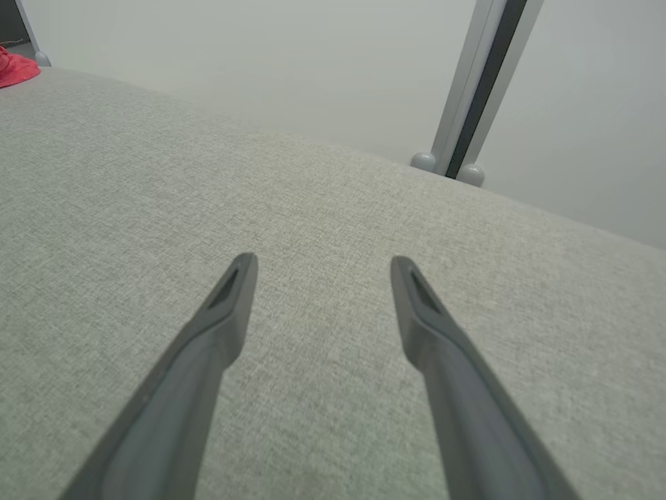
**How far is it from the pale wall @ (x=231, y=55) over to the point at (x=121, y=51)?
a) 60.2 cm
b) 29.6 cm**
b

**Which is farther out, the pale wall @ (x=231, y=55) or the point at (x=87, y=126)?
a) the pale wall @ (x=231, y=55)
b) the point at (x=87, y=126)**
a

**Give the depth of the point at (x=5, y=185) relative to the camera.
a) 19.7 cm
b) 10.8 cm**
a

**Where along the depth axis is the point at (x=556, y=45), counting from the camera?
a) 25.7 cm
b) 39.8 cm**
b

